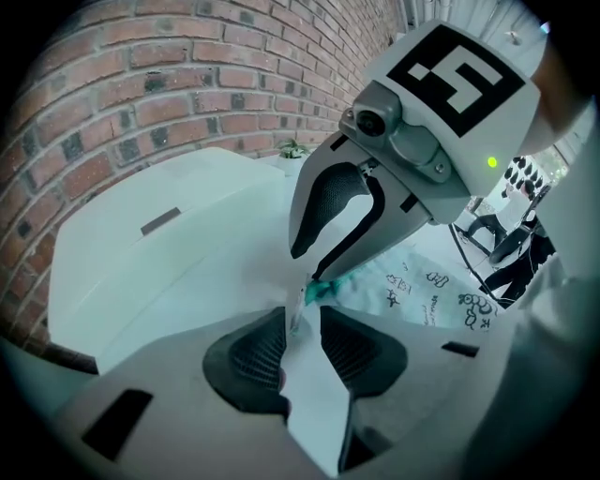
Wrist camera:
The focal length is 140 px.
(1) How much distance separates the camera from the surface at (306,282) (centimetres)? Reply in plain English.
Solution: Maybe 14.1 cm.
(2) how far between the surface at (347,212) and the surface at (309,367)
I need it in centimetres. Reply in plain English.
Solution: It's about 22.4 cm.
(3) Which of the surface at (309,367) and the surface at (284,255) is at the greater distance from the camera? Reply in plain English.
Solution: The surface at (284,255).
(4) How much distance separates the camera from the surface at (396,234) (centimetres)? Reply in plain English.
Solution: Close to 10.1 cm.
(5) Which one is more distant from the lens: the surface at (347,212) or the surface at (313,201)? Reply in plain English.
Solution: The surface at (347,212), I'd say.
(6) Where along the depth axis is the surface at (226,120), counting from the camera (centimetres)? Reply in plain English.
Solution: About 26.5 cm from the camera.
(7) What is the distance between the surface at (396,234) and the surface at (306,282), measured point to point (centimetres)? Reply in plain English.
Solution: ~9.4 cm
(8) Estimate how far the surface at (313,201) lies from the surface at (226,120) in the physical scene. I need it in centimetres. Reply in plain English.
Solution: Best guess: 35.0 cm.
